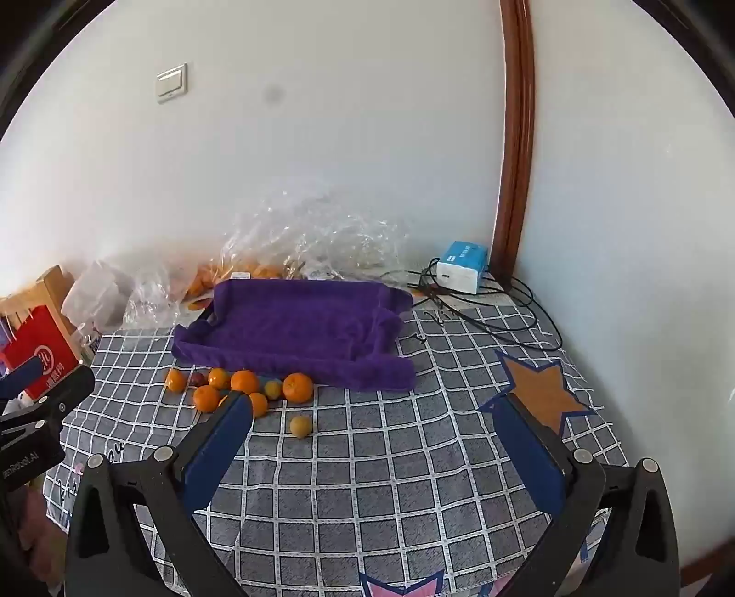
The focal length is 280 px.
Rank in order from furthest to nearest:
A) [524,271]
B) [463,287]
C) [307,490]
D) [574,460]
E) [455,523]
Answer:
[524,271] > [463,287] > [307,490] > [455,523] > [574,460]

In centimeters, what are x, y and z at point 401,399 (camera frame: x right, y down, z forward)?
(3.7, 11.4, 35.7)

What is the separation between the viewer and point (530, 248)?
1.951 ft

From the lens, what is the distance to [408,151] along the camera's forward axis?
55.4 centimetres

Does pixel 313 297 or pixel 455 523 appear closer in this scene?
pixel 455 523

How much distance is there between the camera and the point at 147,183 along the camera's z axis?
0.493 meters

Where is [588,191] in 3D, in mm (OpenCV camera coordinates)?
(390, -219, 365)

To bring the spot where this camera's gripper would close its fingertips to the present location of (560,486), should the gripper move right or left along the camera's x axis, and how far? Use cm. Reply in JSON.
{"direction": "right", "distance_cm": 5.1}

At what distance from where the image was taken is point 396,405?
0.349 meters

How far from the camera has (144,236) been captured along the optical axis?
56.6 cm

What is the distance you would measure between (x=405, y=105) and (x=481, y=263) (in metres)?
0.387

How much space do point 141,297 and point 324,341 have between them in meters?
0.438

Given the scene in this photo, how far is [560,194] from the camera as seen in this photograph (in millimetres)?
448

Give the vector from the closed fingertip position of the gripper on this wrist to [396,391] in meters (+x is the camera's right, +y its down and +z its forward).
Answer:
(0.030, 0.068, 0.238)

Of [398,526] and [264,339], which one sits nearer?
[398,526]

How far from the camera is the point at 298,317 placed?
19.54 inches

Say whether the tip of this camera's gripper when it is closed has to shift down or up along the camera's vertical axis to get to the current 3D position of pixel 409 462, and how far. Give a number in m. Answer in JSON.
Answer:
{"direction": "down", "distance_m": 0.130}

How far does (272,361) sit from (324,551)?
0.257m

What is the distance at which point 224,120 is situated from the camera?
45.6 centimetres

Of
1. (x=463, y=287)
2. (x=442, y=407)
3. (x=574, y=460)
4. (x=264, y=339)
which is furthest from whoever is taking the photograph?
(x=463, y=287)

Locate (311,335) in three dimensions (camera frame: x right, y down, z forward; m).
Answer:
(-0.101, 0.038, 0.455)

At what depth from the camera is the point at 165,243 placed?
590mm

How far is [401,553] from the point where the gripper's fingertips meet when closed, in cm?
21.1

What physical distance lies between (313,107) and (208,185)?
0.986 ft

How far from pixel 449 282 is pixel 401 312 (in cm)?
13.9

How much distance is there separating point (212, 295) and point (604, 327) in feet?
2.621
